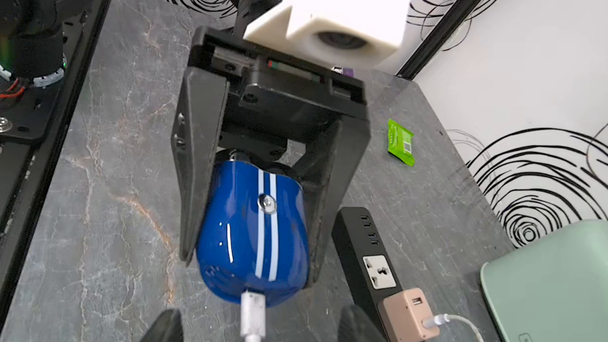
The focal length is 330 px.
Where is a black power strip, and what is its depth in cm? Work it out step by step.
Position in the image: (362, 249)
Edges: (350, 294), (396, 275)
Size in the image = √((396 - 350)² + (294 - 275)²) = 50 px
Real size ≈ 5.8 cm
Depth = focal length × real size / size in the image = 330 × 5.8 / 50 = 38.3 cm
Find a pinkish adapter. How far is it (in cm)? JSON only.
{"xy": [408, 312], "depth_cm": 31.5}
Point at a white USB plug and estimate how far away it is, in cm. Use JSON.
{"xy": [253, 314], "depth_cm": 13.6}
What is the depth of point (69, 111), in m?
0.401
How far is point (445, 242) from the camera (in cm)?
50.8
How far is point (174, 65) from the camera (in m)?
0.510
